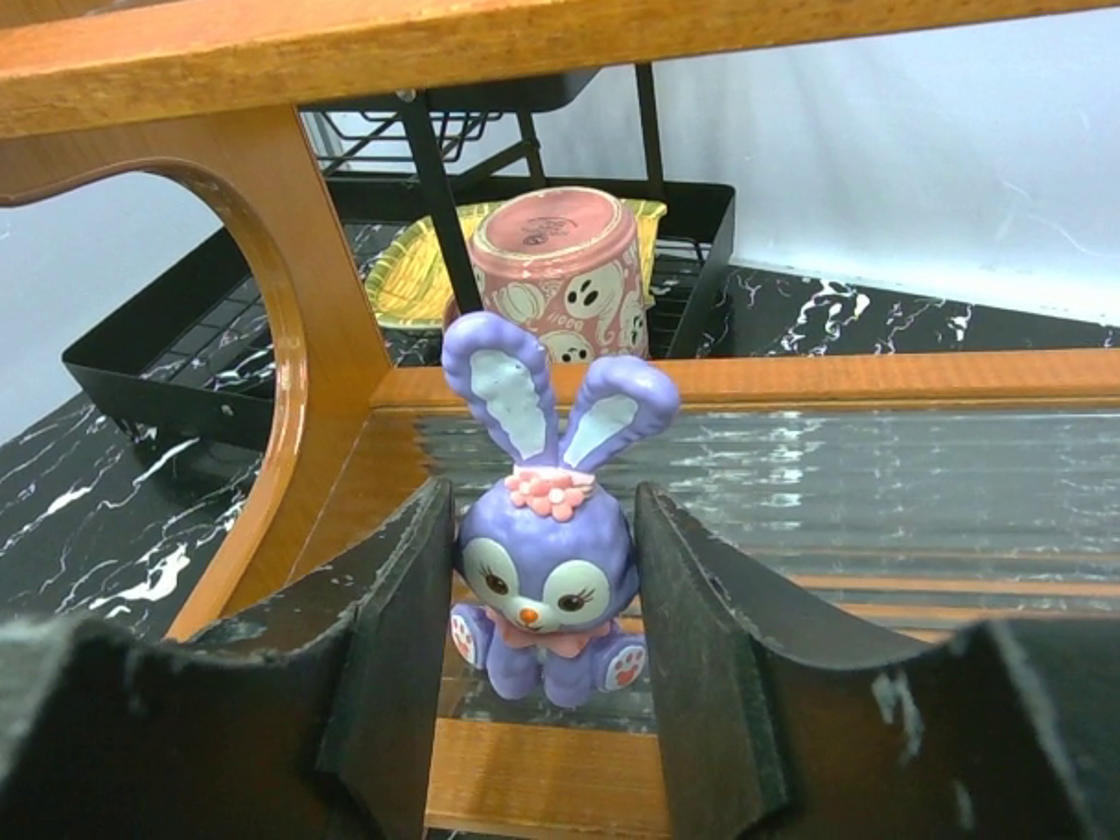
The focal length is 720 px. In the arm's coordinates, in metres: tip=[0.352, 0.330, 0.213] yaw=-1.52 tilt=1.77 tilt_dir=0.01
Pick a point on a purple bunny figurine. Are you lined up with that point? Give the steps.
Purple bunny figurine: at (542, 549)
Going straight down, the gripper lands at: (543, 499)
Offset right in the picture ≈ 0.002 m
Offset up in the picture ≈ -0.022 m
Picture right, in the arm's axes = (cos(yaw), sin(yaw)) = (cos(-1.52), sin(-1.52)) = (0.051, -0.999)
Picture up, in the arm's axes = (-sin(yaw), cos(yaw)) = (0.999, 0.051)
Move = offset right * picture right + offset up * picture up = 0.002 * (0.051, -0.999) + (-0.022) * (0.999, 0.051) = (-0.022, -0.003) m
Goal = tip + move = (0.352, 0.330) + (-0.022, -0.003) = (0.330, 0.327) m
Distance to move = sqrt((-0.022)^2 + (-0.003)^2) = 0.022 m
Lined up (within 0.02 m)? 0.022 >= 0.02, so no
